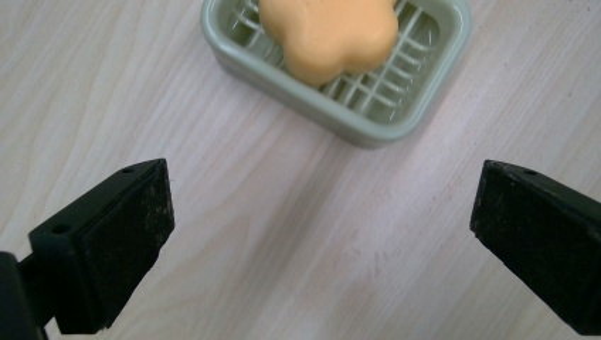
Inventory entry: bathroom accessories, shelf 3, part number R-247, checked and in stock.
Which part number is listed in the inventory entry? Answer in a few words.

Part number R-247

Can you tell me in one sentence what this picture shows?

A gripper's two fingers are spread over a light wood-grain surface, with a flower-shaped orange item resting in a pale green slotted dish near the top.

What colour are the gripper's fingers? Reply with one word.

Black

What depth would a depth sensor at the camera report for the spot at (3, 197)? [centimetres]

In camera coordinates, the spot at (3, 197) has a depth of 18.1 centimeters.

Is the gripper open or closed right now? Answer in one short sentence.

The gripper is open.

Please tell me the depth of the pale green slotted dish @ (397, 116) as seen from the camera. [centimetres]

From the viewpoint of this photo, the pale green slotted dish @ (397, 116) is 16.6 centimeters away.

